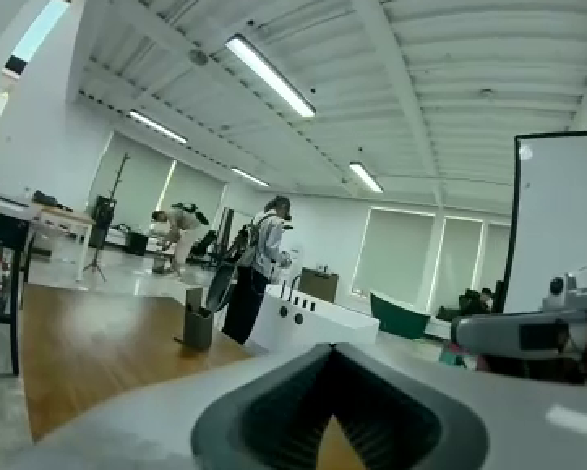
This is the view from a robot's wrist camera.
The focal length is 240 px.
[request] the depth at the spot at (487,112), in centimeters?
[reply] About 186.7 centimeters
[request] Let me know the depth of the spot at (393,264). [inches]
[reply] About 183.0 inches
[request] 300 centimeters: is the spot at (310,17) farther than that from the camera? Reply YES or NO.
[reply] NO
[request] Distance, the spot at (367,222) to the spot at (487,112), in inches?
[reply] About 127.9 inches
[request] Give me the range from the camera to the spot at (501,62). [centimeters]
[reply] About 128.4 centimeters
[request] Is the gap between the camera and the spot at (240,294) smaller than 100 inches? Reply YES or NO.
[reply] YES
